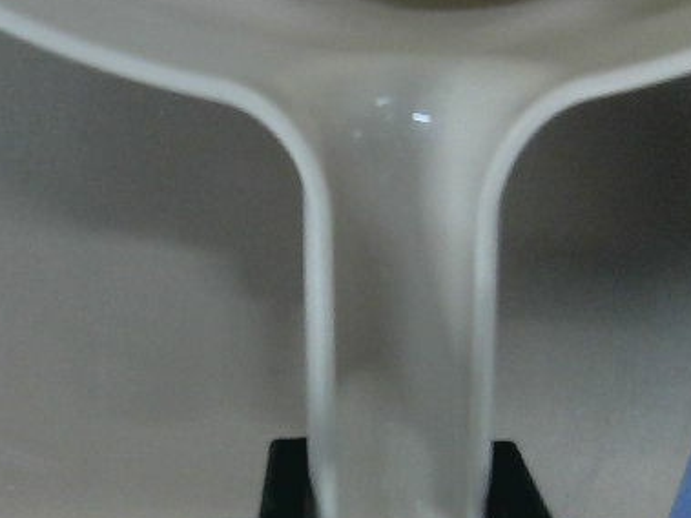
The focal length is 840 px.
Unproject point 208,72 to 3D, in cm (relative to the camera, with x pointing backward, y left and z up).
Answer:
(-14.8, 2.4, 3.2)

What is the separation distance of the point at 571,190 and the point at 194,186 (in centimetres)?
9.0

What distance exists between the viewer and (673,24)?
0.153 meters

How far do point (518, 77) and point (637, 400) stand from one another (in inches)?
4.24

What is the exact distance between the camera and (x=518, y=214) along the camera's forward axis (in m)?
0.205

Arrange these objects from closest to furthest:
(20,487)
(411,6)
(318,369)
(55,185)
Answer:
(318,369) < (411,6) < (55,185) < (20,487)

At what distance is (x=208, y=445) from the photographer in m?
0.219

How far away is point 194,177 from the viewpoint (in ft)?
0.655

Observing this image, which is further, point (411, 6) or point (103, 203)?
point (103, 203)

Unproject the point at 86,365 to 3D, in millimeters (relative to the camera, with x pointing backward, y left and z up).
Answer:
(-212, 66, -27)

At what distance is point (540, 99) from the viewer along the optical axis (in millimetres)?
145

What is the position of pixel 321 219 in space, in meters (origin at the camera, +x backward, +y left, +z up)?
(-0.147, 0.004, 0.007)

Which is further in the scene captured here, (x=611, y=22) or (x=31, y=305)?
(x=31, y=305)

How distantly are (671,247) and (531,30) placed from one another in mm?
73

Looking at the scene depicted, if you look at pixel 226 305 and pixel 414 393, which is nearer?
pixel 414 393

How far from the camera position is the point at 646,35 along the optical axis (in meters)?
0.153

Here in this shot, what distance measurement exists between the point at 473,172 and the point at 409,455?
0.054 metres

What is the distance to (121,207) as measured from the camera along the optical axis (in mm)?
201

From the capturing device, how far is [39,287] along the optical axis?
0.675ft

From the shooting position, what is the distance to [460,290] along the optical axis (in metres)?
0.156

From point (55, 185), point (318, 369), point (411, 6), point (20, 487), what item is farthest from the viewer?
point (20, 487)

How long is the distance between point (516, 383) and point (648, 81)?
0.097m

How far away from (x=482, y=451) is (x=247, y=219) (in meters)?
0.088
